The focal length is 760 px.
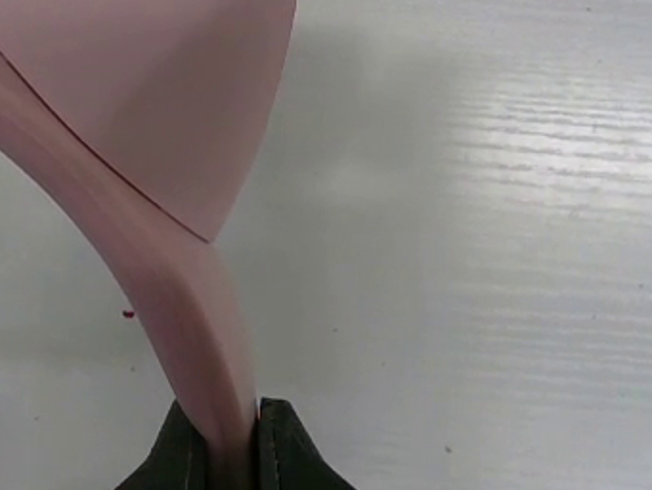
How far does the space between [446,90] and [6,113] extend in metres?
0.17

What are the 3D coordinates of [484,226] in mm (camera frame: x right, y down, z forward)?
(50, -5, 249)

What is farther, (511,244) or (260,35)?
(511,244)

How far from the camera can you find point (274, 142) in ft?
0.83

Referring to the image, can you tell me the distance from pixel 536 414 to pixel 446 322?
0.142 feet

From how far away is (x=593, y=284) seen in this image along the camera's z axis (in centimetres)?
24.9

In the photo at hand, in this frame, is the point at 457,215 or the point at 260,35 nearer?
the point at 260,35

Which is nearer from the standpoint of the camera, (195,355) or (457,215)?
(195,355)

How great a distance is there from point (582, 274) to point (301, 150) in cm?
9.9

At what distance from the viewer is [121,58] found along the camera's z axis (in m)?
0.10

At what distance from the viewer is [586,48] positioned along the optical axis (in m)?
0.24

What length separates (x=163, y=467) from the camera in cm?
10.0

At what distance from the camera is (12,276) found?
269mm

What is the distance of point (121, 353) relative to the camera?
269mm

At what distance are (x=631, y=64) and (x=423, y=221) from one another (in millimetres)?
76

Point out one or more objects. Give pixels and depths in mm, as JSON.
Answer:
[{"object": "pink cat ear", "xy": [159, 46], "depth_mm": 105}, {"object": "pink headband", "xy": [123, 200], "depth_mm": 103}]

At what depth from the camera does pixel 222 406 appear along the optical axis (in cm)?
11.3

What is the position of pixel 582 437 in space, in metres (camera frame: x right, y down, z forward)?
(0.085, 0.065, 0.256)
